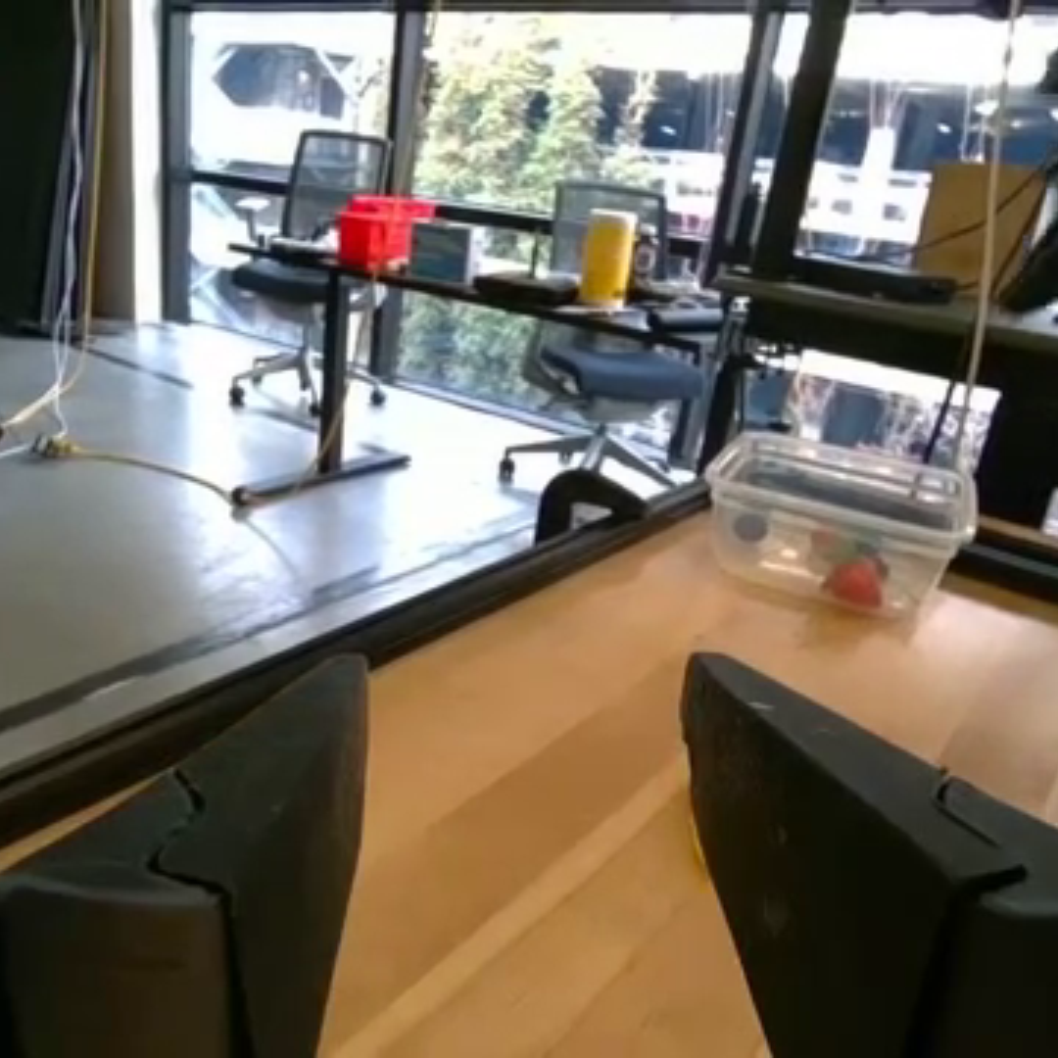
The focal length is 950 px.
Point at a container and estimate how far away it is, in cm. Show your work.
Location: (841, 527)
Edge pixels: (713, 498), (957, 552)
Span in the image = √((957 - 713)² + (552 - 498)²) = 250 px
Physical span ≈ 14.8 cm
Depth = focal length · physical span / span in the image = 950 · 14.8 / 250 = 56.2 cm
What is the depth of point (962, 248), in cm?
112.6
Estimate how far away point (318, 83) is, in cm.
420.8
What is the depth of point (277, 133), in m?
4.411
